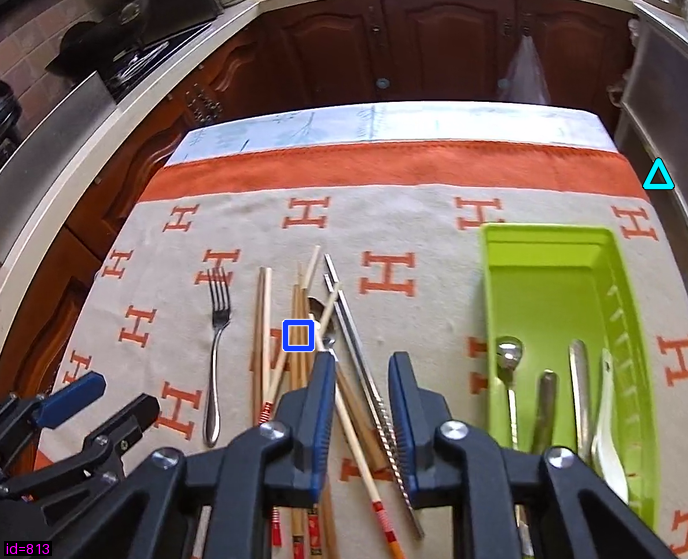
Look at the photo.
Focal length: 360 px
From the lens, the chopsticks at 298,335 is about 0.269 metres away.
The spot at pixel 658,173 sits 0.586 metres from the camera.
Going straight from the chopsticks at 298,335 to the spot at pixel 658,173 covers 0.921 metres.
